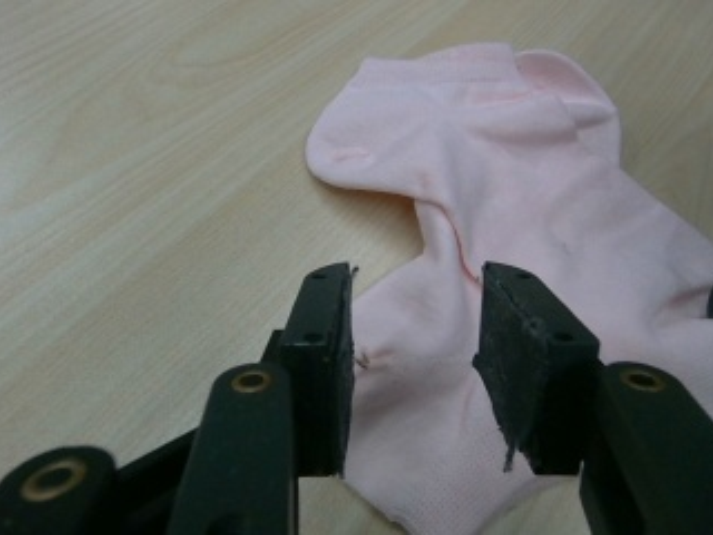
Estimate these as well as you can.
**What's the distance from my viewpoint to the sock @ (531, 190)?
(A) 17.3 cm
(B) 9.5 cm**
(A)

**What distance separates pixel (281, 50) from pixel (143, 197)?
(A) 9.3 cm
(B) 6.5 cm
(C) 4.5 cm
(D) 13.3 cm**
(A)

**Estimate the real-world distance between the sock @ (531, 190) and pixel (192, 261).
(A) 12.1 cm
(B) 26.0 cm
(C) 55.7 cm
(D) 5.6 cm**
(A)

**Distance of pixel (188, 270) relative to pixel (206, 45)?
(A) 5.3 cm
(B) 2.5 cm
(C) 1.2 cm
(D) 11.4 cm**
(D)

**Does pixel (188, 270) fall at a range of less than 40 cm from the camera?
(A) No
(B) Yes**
(B)

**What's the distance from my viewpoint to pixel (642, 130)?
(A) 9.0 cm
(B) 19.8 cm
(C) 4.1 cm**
(B)

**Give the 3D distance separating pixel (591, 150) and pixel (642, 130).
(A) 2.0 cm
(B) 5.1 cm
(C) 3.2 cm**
(C)

